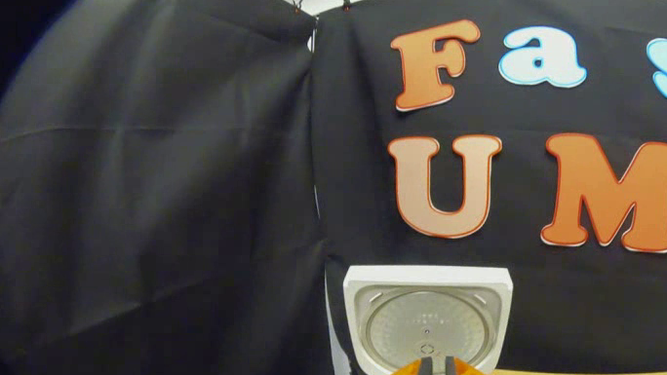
I'm trying to tell which is farther from the camera, the spot at pixel <364, 128> or the spot at pixel <555, 298>.
Answer: the spot at pixel <364, 128>
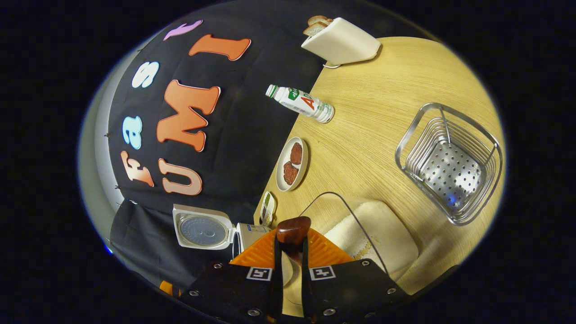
I'm trying to tell which is farther from the camera, the spot at pixel <218, 233> or the wooden spoon at <293, 230>.
Answer: the spot at pixel <218, 233>
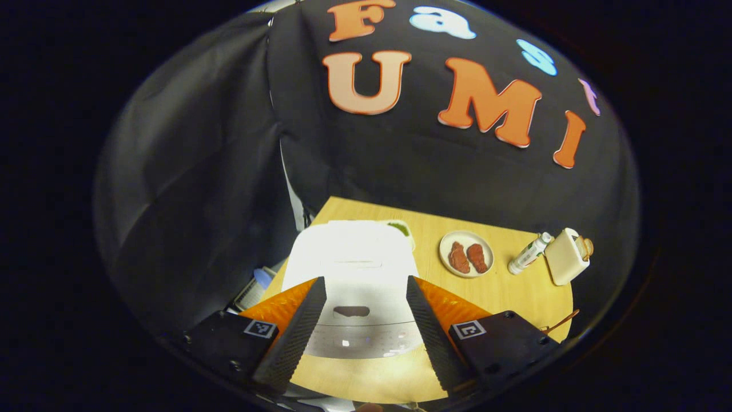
I'm trying to tell which is farther from the camera, the spot at pixel <428, 225> or the spot at pixel <422, 113>.
Answer: the spot at pixel <428, 225>
